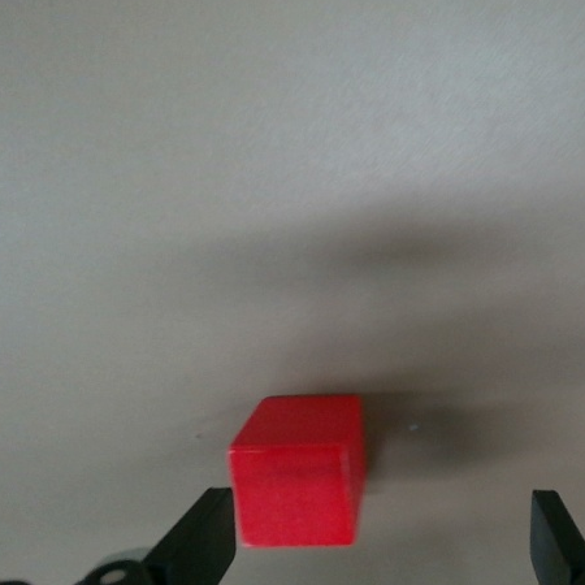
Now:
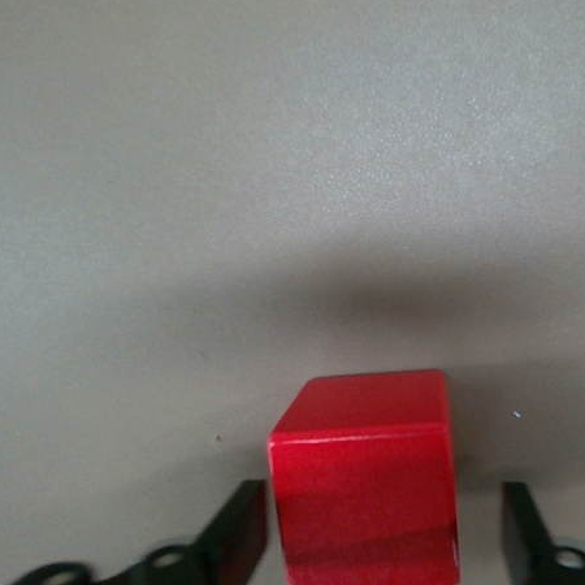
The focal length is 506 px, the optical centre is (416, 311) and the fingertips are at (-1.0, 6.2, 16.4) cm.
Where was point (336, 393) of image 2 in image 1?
[280, 411]
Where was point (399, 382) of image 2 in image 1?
[326, 406]
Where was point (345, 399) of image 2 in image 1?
[286, 418]
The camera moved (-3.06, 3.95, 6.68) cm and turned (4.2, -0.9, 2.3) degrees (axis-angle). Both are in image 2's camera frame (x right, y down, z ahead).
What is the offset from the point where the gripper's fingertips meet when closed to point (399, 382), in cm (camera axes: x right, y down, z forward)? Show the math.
In image 1: (326, 406)
Lens distortion: small
Corrected for the turn = (326, 406) rotated by (-4.2, 0.9, -2.3) degrees = (337, 448)
Parallax in y = 448 - 382 = 66 px
Pixels from centre = 448 - 311 = 137 px
Depth = (focal length × move down - pixels from centre × move ahead) / parallax = (506 × 3.95 - 137 × 6.68) / 66 = (1998.7 - 915.16) / 66 = 1083.54 / 66 = 16.4 cm
Right of the camera = (x - centre x) × depth / focal length = (399 - 416) × 16.4 / 506 = -0.6 cm
Down from the camera = (y - centre y) × depth / focal length = (382 - 311) × 16.4 / 506 = 2.3 cm
From the fingertips = (right, down, depth) - fingertips = (-0.6, 2.3, 16.4) - (-1.0, 6.2, 16.4) = (0.4, -3.9, 0.0) cm
Is that point where the fingertips would close? no
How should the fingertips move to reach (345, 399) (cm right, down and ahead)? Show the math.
In image 1: (286, 418)
Lens distortion: small
Corrected for the turn = (286, 418) rotated by (-4.2, 0.9, -2.3) degrees = (297, 462)
Parallax in y = 462 - 399 = 63 px
Pixels from centre = 462 - 311 = 151 px
Depth = (focal length × move down - pixels from centre × move ahead) / parallax = (506 × 3.95 - 151 × 6.68) / 63 = (1998.7 - 1008.68) / 63 = 990.02 / 63 = 15.7 cm
Right of the camera = (x - centre x) × depth / focal length = (345 - 416) × 15.7 / 506 = -2.2 cm
Down from the camera = (y - centre y) × depth / focal length = (399 - 311) × 15.7 / 506 = 2.7 cm
From the fingertips = (right, down, depth) - fingertips = (-2.2, 2.7, 15.7) - (-1.0, 6.2, 16.4) = (-1.2, -3.5, -0.7) cm
Is that point where the fingertips would close? no
